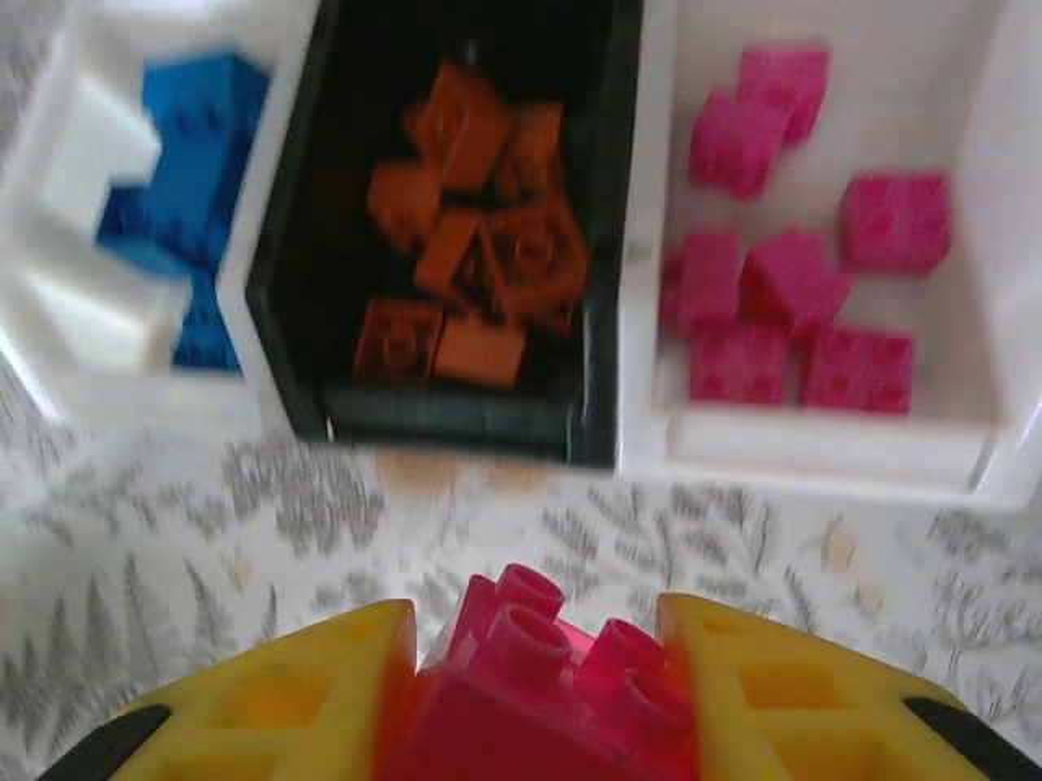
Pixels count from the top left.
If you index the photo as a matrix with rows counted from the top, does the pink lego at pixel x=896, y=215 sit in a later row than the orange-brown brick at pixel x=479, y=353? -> no
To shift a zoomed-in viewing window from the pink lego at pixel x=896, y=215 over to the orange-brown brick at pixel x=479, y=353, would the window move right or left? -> left
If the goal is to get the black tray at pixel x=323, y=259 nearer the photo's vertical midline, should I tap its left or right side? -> left
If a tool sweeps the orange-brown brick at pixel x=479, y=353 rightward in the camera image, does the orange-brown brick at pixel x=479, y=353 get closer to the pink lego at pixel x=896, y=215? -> yes
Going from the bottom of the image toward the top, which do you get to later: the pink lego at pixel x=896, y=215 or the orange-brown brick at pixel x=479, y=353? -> the pink lego
